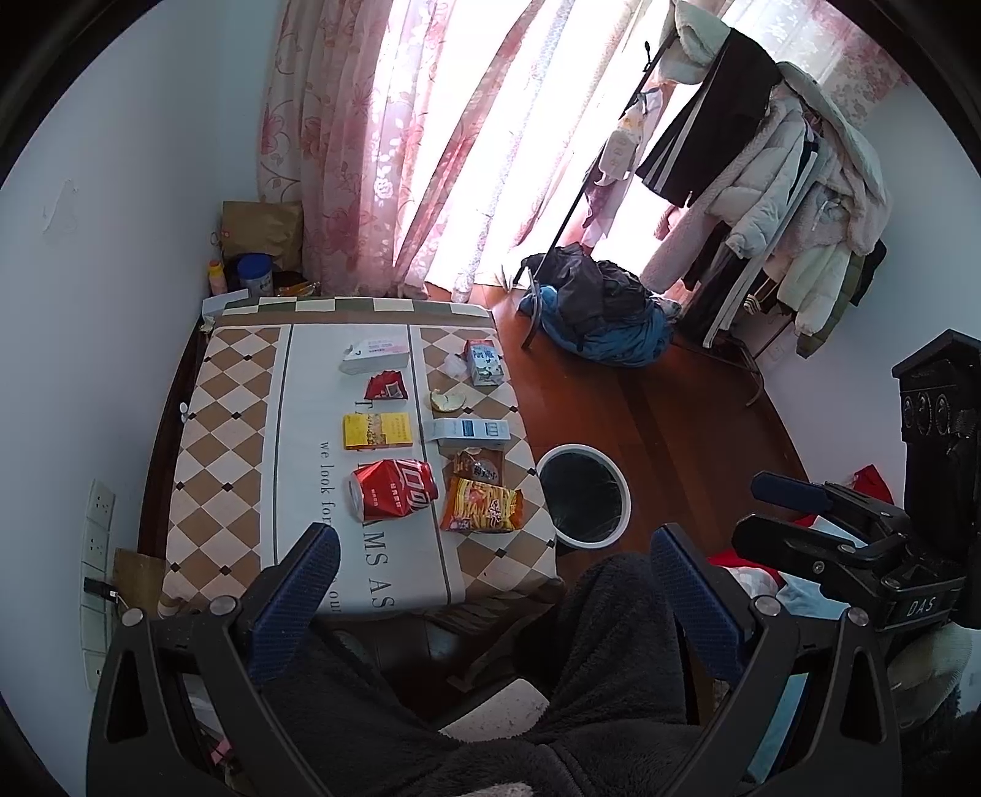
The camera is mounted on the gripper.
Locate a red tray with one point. I don't see a red tray.
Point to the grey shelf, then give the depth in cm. I don't see a grey shelf.
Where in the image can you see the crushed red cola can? x=393, y=489
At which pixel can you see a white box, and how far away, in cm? x=374, y=356, 59.3 centimetres
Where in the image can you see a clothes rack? x=767, y=184
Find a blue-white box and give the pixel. x=471, y=431
